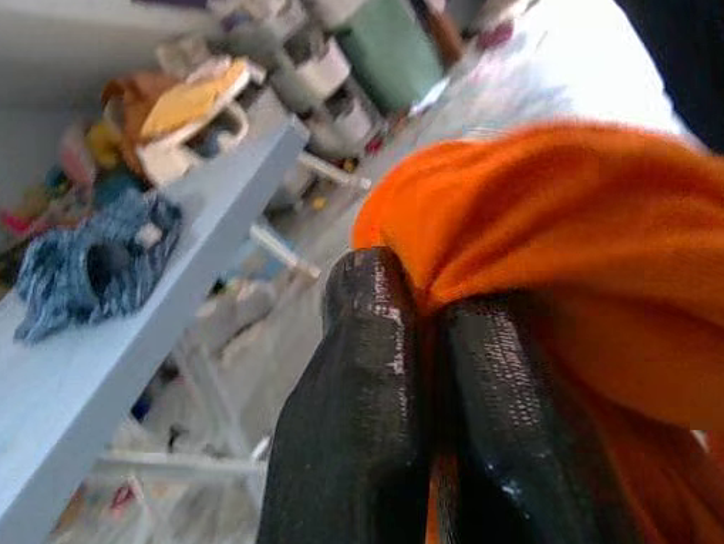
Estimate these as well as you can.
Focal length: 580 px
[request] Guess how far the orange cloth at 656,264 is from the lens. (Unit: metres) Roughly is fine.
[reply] 0.07 m
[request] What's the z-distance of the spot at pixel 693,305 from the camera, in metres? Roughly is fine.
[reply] 0.08 m
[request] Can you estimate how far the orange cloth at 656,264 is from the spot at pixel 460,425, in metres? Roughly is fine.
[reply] 0.03 m
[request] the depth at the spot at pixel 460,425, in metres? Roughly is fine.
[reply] 0.06 m
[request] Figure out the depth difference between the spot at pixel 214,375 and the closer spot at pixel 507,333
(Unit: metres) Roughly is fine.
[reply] 0.88 m
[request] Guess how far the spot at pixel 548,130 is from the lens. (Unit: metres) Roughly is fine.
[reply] 0.08 m
